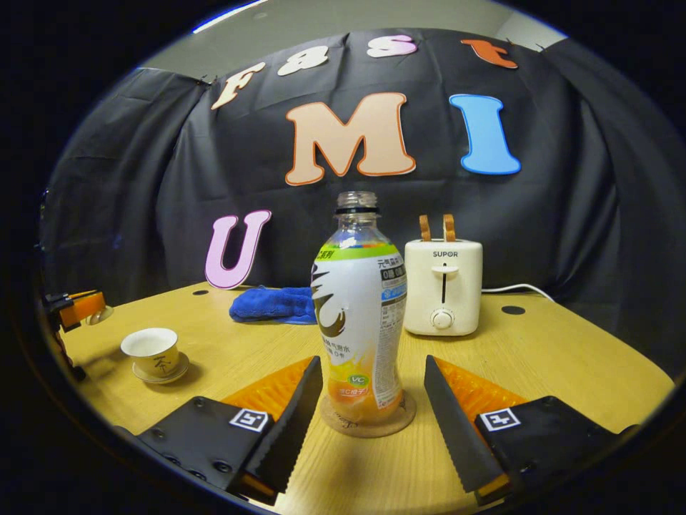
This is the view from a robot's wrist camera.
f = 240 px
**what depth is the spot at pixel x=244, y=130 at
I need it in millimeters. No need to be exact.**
Somewhere near 656 mm.

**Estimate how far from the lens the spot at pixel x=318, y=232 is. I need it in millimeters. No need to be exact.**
I'd say 628 mm.

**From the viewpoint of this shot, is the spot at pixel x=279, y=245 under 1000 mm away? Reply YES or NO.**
YES

